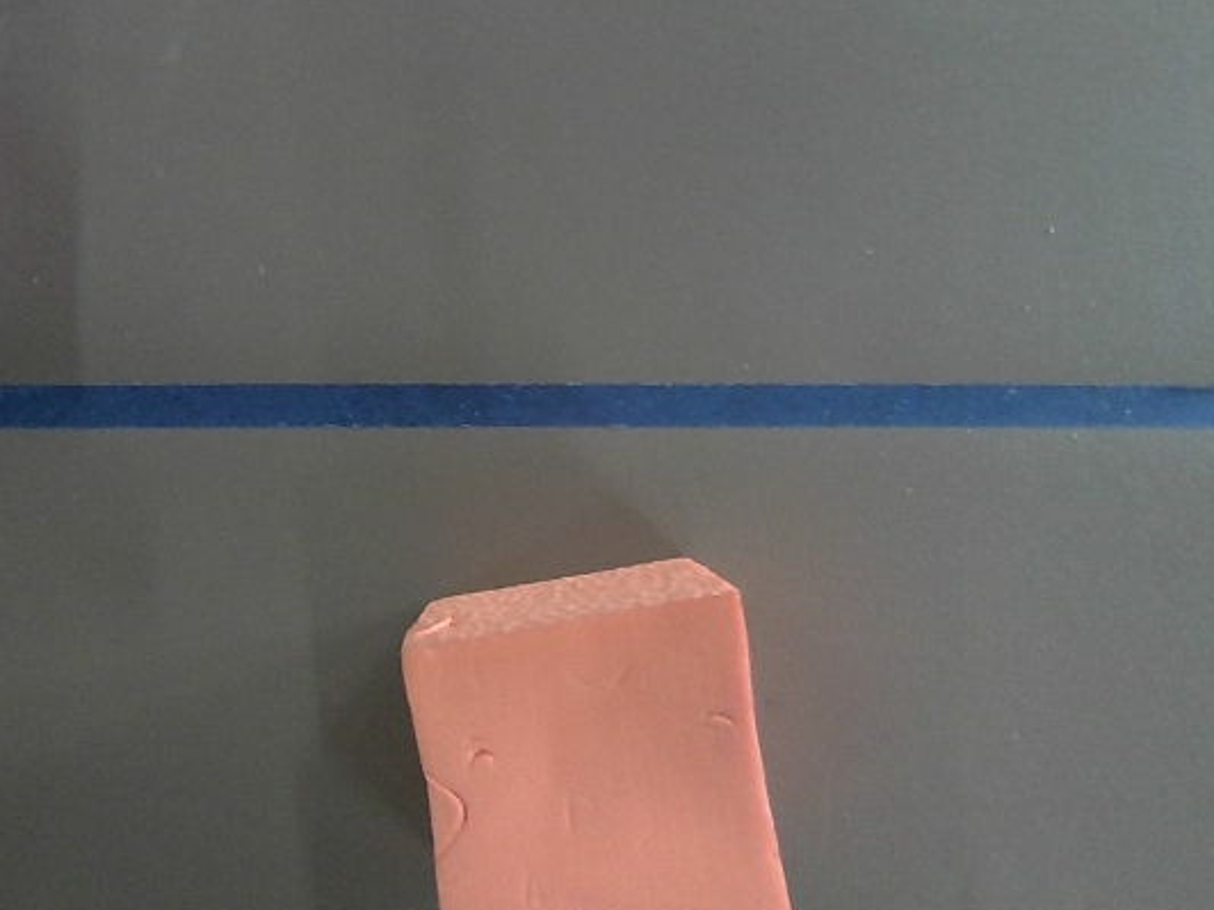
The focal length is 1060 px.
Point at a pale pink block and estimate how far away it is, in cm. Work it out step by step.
Pixel: (583, 703)
Opposite edges: (430, 796), (759, 747)
Apparent size = √((759 − 430)² + (796 − 747)²) = 333 px
Physical size ≈ 5.5 cm
Distance = focal length × physical size / apparent size = 1060 × 5.5 / 333 = 17.5 cm
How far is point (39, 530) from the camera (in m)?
0.23
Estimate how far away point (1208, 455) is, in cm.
24.6
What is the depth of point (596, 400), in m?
0.24
